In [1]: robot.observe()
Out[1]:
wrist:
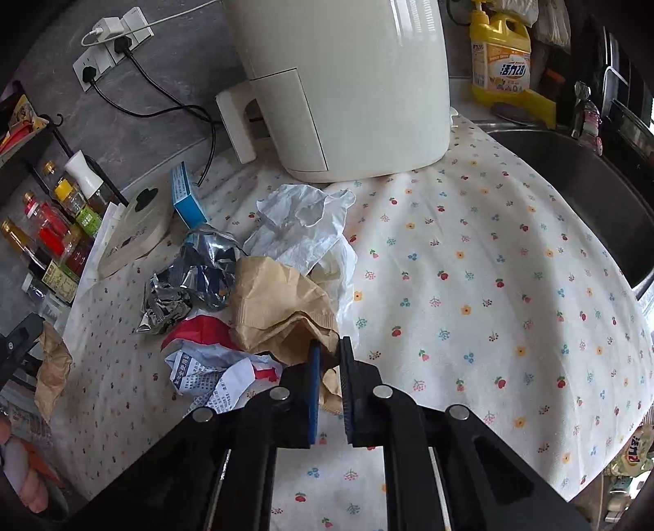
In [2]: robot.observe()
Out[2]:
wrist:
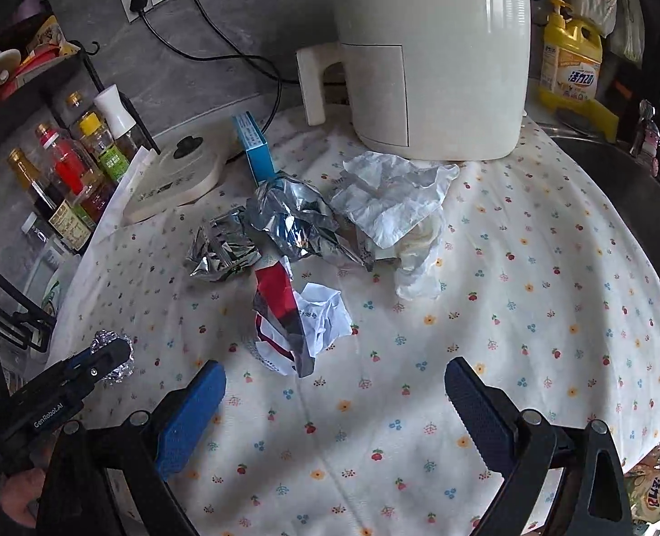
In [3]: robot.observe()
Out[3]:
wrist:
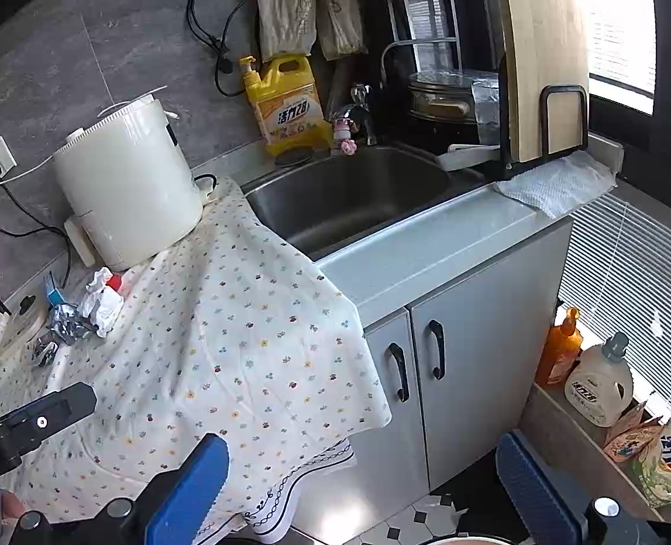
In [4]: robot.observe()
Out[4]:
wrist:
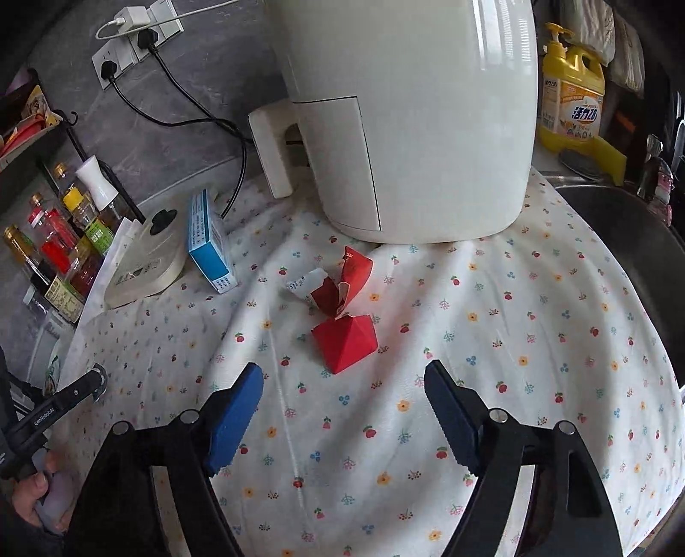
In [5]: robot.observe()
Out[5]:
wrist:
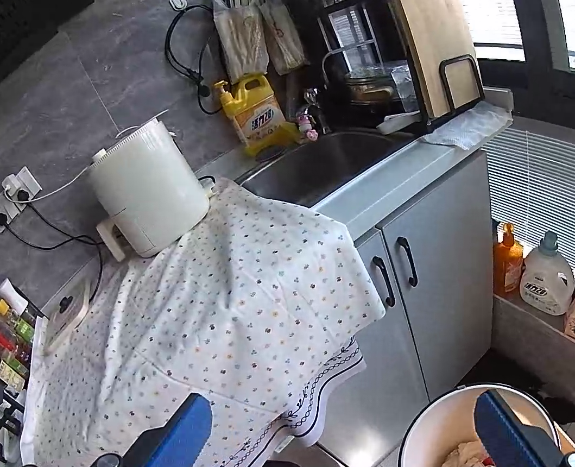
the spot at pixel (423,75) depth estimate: 53 cm
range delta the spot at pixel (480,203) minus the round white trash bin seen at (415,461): 25 cm
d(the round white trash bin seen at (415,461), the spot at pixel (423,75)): 67 cm
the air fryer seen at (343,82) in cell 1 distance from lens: 16 cm
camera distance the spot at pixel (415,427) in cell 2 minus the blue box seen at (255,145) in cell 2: -11 cm
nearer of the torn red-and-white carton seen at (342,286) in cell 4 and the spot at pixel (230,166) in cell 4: The torn red-and-white carton seen at (342,286) in cell 4
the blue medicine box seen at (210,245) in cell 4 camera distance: 20 cm
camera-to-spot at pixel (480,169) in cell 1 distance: 21 cm
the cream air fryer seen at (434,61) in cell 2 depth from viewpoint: 18 cm
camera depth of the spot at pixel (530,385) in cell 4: 13 cm
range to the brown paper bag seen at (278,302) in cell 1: 12 cm
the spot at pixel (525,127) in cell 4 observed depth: 13 cm
